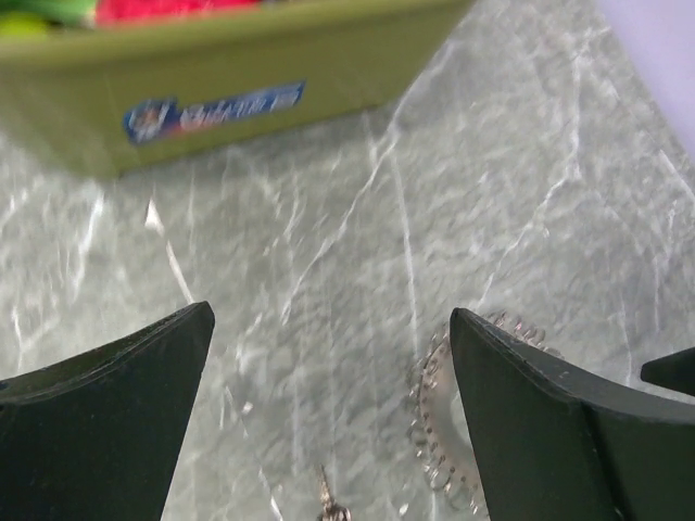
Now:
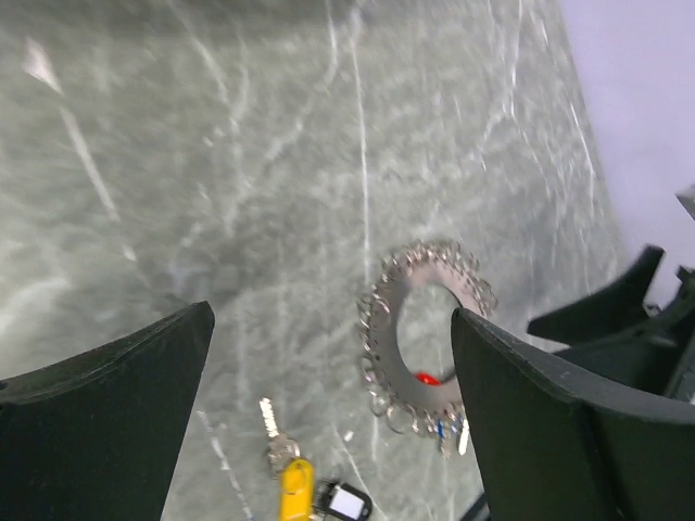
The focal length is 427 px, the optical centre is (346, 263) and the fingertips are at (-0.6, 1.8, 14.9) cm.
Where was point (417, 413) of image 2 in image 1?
[475, 488]
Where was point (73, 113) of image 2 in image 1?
[171, 245]
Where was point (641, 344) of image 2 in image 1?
out of view
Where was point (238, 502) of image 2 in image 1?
out of view
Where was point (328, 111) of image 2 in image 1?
[370, 209]
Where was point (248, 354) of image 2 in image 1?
[301, 424]
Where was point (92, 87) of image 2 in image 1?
[184, 224]
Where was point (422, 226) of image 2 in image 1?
[475, 299]
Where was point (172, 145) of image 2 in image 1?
[239, 258]
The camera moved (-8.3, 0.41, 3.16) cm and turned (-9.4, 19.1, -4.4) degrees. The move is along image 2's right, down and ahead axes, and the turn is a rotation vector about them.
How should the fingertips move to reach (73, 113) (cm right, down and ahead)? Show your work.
In image 1: (171, 245)
Lens distortion: small
Without the rotation = (171, 245) rotated by (9.4, -19.1, 4.4) degrees = (-33, 137)
Disparity in x = -33 - 73 = -106 px
Pixels from centre = -33 - 346 = -379 px
Depth = (focal length * move right - pixels from centre * move ahead) / disparity = (427 * (-8.3) - (-379) * 3.16) / (-106) = (-3544.1 - (-1197.64)) / (-106) = -2346.46 / (-106) = 22.1 cm
Right of the camera: about -14.3 cm
Down from the camera: about -7.9 cm
From the fingertips = (right, down, depth) - fingertips = (-14.3, -7.9, 22.1) - (-0.6, 1.8, 14.9) = (-13.7, -9.7, 7.2) cm
Between the fingers? no
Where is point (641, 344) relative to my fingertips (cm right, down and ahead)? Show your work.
In image 1: out of view, so can't triangulate
Estimated depth: about 26.1 cm
Right of the camera: about 18.3 cm
Down from the camera: about 5.1 cm
From the fingertips = (right, down, depth) - fingertips = (18.3, 5.1, 26.1) - (-0.6, 1.8, 14.9) = (18.9, 3.3, 11.2) cm
Between the fingers? no
